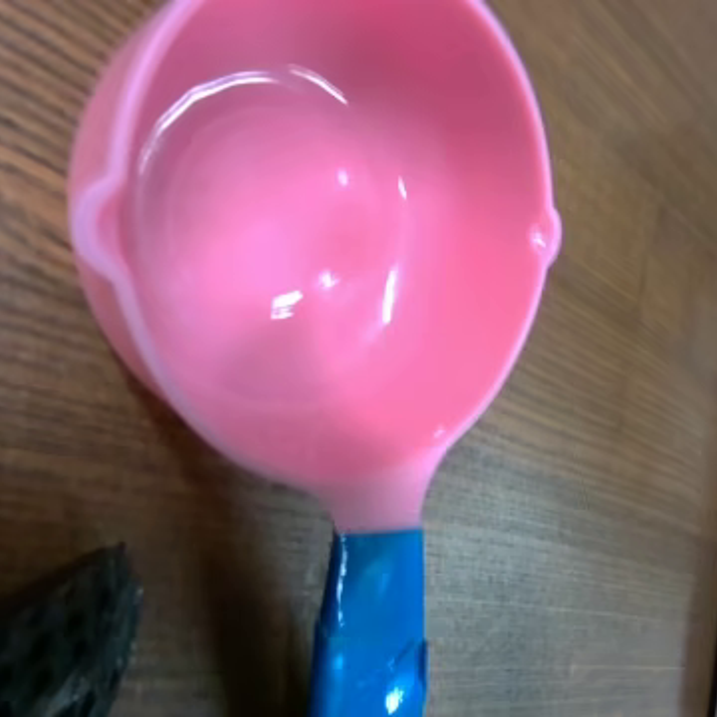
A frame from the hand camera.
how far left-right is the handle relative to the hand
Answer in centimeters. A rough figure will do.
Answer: left 1cm
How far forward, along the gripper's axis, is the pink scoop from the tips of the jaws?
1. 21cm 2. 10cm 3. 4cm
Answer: 3
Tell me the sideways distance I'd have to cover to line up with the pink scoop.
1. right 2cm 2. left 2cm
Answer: 2
